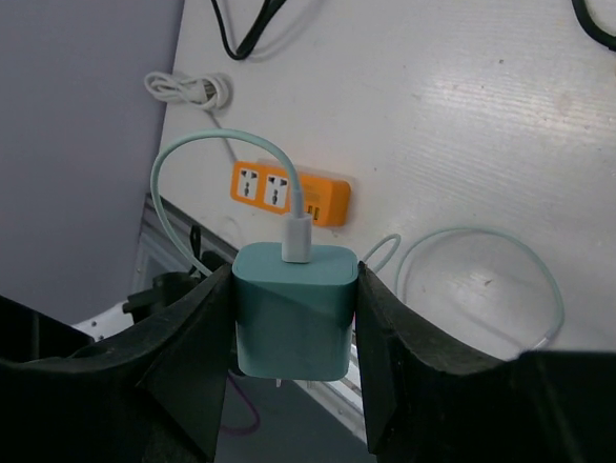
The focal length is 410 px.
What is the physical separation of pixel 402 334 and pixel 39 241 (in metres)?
0.684

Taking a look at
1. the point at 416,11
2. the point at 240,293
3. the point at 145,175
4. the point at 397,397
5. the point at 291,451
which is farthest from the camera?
the point at 145,175

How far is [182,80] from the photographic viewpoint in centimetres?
60.2

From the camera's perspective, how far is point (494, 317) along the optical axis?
341 millimetres

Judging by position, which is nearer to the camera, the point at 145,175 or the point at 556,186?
the point at 556,186

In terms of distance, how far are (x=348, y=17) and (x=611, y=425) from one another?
459 mm

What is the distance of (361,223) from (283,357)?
0.293 metres

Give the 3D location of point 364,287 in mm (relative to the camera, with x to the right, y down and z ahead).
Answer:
(16, 16, 121)

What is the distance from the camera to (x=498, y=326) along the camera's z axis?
0.339m

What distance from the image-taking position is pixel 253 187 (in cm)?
48.6

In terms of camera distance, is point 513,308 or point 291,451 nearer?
point 513,308

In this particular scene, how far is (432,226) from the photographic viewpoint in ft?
1.225

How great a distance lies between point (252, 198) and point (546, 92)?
1.026ft

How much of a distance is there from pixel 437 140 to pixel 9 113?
53.7 cm

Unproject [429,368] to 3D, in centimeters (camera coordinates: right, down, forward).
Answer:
(1.8, 2.1, 6.2)

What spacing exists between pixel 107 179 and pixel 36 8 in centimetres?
24.6

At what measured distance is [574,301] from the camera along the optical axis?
0.301 m

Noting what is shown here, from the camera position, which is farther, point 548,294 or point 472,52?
point 472,52

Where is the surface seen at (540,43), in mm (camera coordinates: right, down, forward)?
(177, -143, 307)

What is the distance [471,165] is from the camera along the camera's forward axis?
0.347m

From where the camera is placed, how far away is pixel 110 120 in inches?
24.63

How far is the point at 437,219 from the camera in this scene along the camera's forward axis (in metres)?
0.370

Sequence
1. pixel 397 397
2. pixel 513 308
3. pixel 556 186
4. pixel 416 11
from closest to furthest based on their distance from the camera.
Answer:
pixel 397 397 → pixel 556 186 → pixel 513 308 → pixel 416 11
